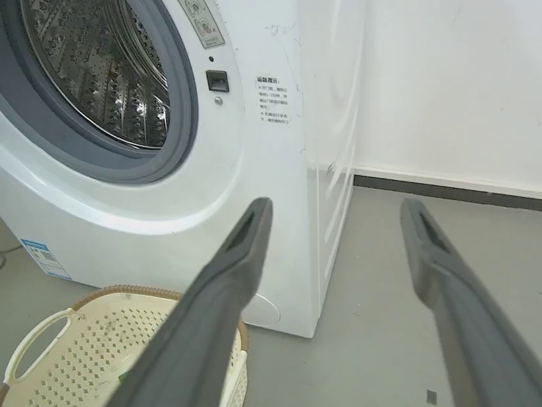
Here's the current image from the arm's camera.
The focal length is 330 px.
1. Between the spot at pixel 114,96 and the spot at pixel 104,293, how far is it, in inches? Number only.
14.1
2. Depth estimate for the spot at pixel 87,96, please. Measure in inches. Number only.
24.5
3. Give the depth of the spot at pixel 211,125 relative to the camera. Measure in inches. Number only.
15.6
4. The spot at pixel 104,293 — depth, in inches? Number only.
22.8
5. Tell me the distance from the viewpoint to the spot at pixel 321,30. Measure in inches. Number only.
13.2
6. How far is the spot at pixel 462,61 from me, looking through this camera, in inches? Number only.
25.7
